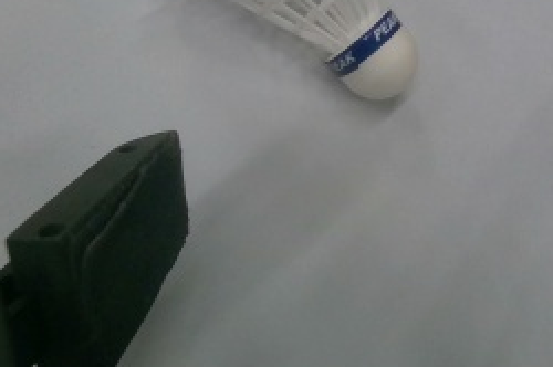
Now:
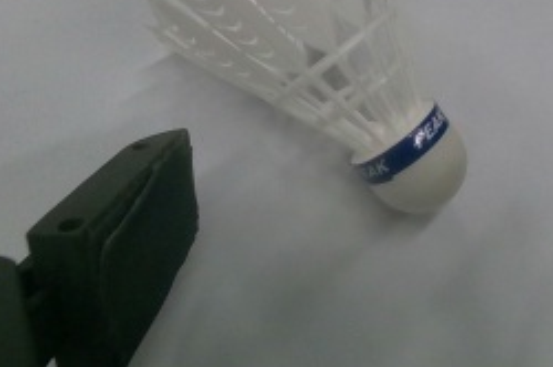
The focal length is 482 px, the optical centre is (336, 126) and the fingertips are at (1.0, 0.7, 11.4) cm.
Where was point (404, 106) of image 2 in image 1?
[365, 9]
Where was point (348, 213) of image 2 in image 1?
[325, 105]
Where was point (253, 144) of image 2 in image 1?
[246, 53]
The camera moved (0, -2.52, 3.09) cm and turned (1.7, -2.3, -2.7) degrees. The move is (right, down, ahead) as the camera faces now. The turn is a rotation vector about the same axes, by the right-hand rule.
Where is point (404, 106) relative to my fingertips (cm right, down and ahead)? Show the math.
Match in image 1: (365, 9)
Lens distortion: small
With the camera's turn undone = (365, 9) rotated by (-1.7, 2.3, 2.7) degrees = (389, 26)
Disparity in y = 26 - 106 = -80 px
Pixels from centre = 26 - 126 = -100 px
Depth = (focal length * move down - pixels from centre * move ahead) / disparity = (482 * (-2.52) - (-100) * 3.09) / (-80) = (-1214.64 - (-309)) / (-80) = -905.64 / (-80) = 11.3 cm
Right of the camera = (x - centre x) * depth / focal length = (404 - 336) * 11.3 / 482 = 1.6 cm
Down from the camera = (y - centre y) * depth / focal length = (106 - 126) * 11.3 / 482 = -0.5 cm
Offset = (right, down, depth) - fingertips = (1.6, -0.5, 11.3) - (1.0, 0.7, 11.4) = (0.6, -1.2, -0.1) cm
Between the fingers? maybe
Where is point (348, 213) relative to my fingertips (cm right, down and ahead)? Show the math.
Match in image 1: (325, 105)
Lens distortion: small
With the camera's turn undone = (325, 105) rotated by (-1.7, 2.3, 2.7) degrees = (345, 119)
Disparity in y = 119 - 213 = -94 px
Pixels from centre = 119 - 126 = -7 px
Depth = (focal length * move down - pixels from centre * move ahead) / disparity = (482 * (-2.52) - (-7) * 3.09) / (-94) = (-1214.64 - (-21.63)) / (-94) = -1193.01 / (-94) = 12.7 cm
Right of the camera = (x - centre x) * depth / focal length = (348 - 336) * 12.7 / 482 = 0.3 cm
Down from the camera = (y - centre y) * depth / focal length = (213 - 126) * 12.7 / 482 = 2.3 cm
Offset = (right, down, depth) - fingertips = (0.3, 2.3, 12.7) - (1.0, 0.7, 11.4) = (-0.7, 1.6, 1.3) cm
Between the fingers? no
